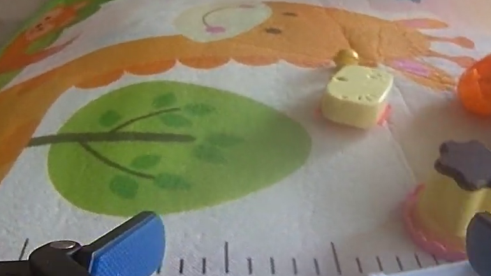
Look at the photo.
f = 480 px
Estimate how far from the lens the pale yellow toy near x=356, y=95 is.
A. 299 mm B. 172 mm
A
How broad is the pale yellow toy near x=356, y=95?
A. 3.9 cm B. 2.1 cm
A
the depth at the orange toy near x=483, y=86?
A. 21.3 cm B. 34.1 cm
B
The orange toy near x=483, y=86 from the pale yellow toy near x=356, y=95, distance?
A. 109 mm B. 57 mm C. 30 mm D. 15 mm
A
